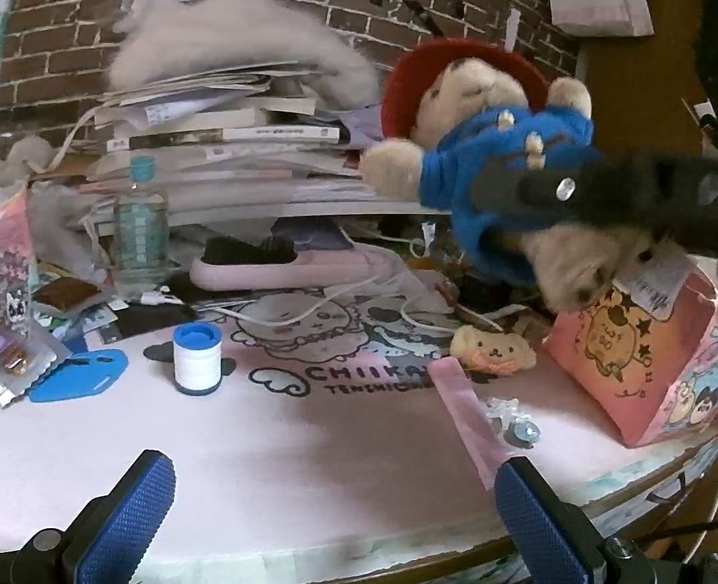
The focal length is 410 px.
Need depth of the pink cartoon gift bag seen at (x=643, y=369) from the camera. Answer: about 24.9 centimeters
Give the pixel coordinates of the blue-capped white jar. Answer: (x=195, y=359)
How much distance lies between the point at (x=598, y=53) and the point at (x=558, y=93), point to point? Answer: about 81.7 centimeters
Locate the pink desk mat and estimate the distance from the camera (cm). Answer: (x=212, y=456), 18.6 centimeters
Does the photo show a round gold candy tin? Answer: no
